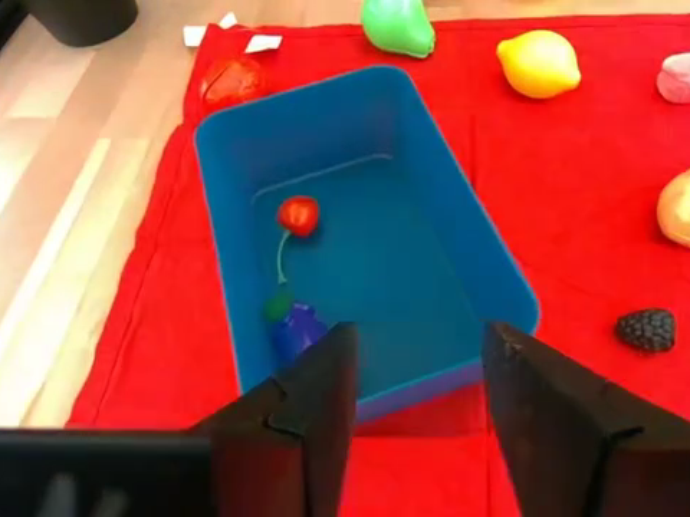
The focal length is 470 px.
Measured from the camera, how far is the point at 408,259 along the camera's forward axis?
0.28m

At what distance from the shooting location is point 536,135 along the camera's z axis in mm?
311

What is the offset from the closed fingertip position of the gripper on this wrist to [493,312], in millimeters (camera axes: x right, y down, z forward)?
(59, 7, 121)

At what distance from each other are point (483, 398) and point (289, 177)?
7.30 inches

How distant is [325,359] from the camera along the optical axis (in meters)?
0.08

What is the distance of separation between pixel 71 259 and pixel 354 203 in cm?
18.8

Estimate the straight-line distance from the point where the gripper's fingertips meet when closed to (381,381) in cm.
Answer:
13.7

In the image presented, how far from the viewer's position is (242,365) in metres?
0.19

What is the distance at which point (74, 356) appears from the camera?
27.1 centimetres

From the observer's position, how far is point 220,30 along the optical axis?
412 mm

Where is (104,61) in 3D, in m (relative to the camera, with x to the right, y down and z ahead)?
(-0.212, -0.174, 0.419)

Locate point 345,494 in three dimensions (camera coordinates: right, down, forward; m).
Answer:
(0.001, 0.109, 0.213)

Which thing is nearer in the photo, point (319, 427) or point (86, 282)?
point (319, 427)

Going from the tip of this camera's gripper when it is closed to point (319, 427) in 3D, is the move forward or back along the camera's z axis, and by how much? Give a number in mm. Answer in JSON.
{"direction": "back", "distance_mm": 37}

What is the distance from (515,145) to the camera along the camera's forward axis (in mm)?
309

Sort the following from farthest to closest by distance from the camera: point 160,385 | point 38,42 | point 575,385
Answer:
point 38,42 > point 160,385 > point 575,385

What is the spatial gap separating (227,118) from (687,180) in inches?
10.16

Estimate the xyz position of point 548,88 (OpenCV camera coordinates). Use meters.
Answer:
(0.139, -0.116, 0.311)

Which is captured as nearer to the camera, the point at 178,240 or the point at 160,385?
the point at 160,385

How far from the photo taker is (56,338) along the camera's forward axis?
27.9 centimetres

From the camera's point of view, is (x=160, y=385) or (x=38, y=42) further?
(x=38, y=42)

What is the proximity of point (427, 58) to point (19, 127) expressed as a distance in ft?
1.09

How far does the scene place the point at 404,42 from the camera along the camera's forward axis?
1.162ft

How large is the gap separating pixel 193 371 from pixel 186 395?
0.01m

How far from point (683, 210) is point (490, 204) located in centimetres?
10.2

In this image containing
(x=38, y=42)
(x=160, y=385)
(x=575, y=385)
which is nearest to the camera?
(x=575, y=385)

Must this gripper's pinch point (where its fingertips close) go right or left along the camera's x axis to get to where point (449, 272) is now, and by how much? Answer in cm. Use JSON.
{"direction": "right", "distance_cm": 4.5}
